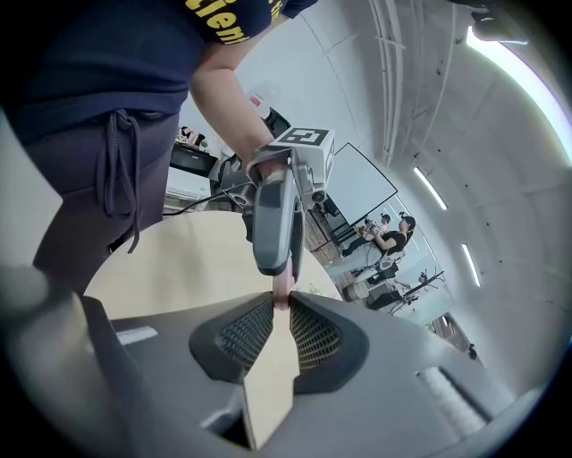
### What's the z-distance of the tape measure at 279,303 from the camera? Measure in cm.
10.2 cm.

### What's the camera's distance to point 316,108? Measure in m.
1.590 m.

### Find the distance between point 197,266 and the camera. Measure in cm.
29.3 cm.

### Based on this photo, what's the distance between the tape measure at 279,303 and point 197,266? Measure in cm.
28.5 cm.

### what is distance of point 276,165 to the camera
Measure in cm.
14.7 cm.

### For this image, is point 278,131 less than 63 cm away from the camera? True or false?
False.

